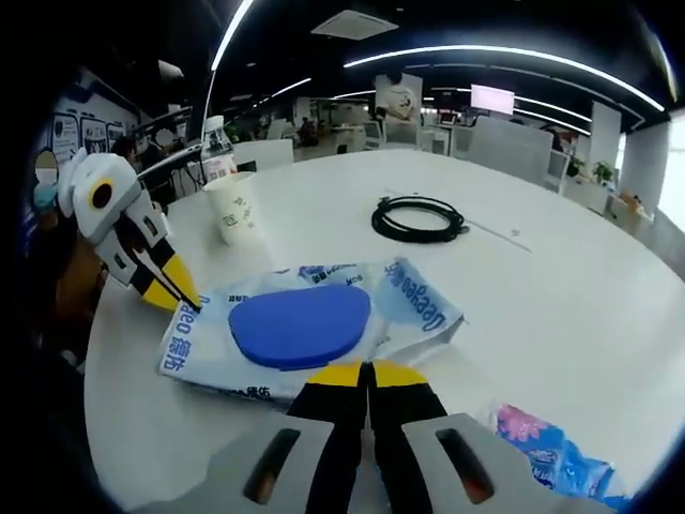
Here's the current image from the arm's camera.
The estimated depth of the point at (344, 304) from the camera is 17 centimeters.
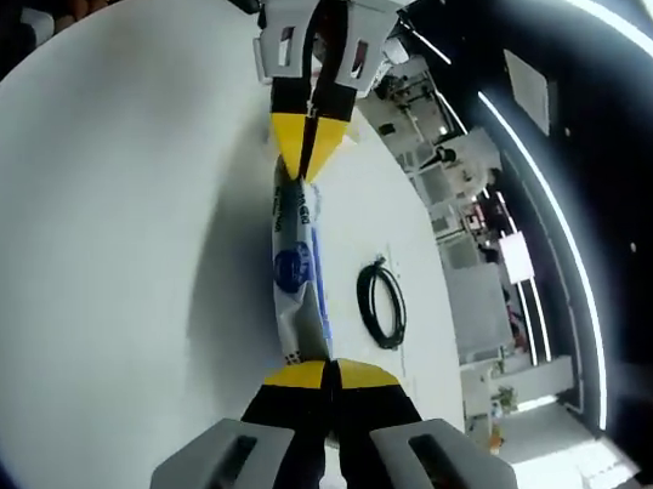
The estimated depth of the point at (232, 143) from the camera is 22 centimeters.
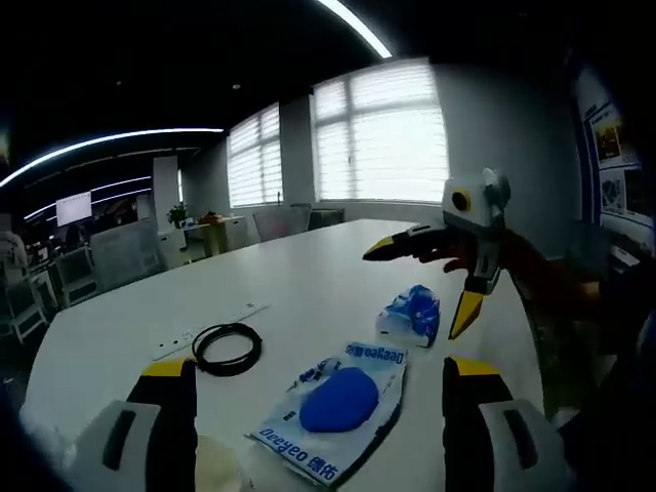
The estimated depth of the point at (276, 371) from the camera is 28 centimeters.
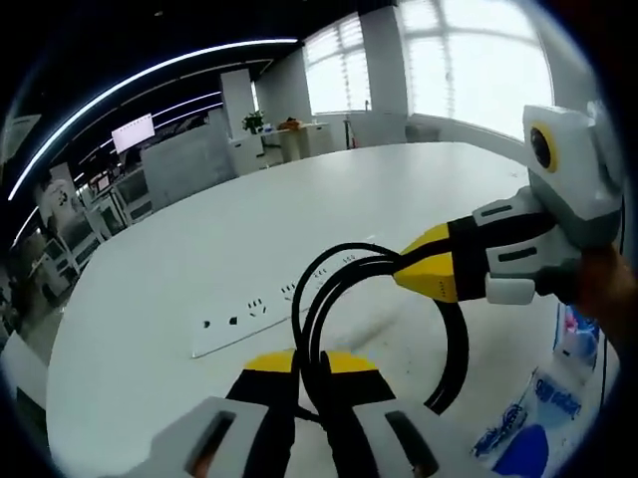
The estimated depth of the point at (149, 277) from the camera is 29 centimeters.
